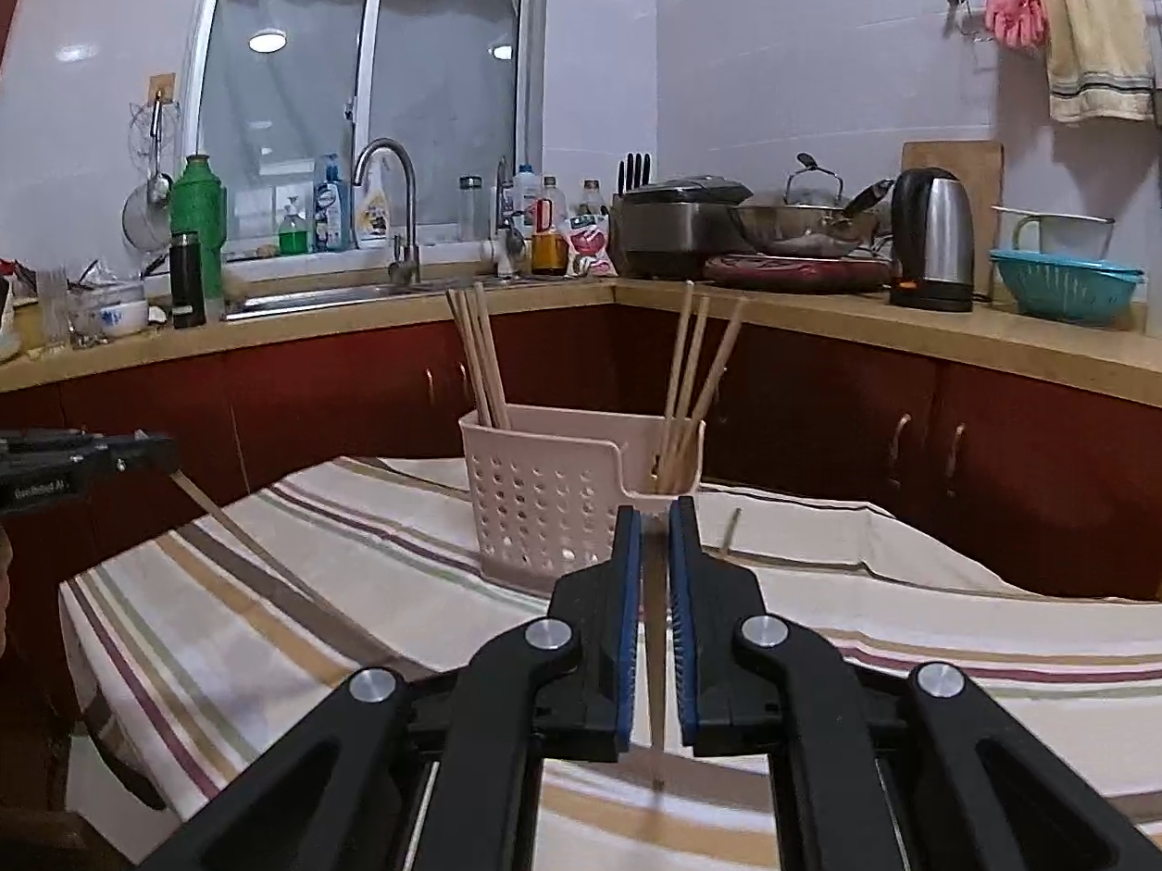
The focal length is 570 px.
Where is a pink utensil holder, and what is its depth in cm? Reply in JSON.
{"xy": [549, 480], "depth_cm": 40.8}
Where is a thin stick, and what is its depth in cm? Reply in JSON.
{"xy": [482, 313], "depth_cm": 46.6}
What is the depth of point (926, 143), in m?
1.103
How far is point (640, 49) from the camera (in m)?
1.743
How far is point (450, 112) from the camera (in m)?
1.565
